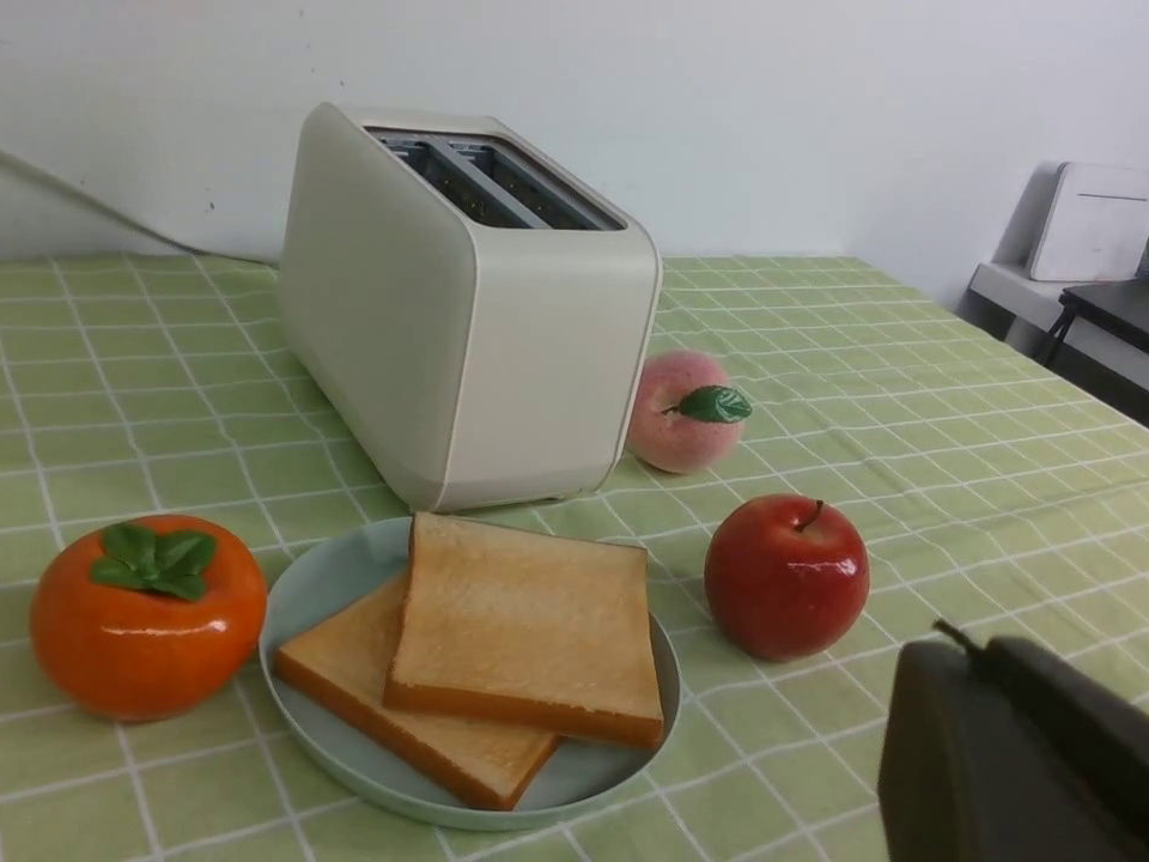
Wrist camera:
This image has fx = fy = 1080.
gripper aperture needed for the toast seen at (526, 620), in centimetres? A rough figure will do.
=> 11 cm
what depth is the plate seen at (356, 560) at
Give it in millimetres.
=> 513 mm
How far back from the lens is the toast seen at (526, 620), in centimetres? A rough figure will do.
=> 47 cm
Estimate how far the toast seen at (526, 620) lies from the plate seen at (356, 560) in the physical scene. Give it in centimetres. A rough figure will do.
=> 9 cm
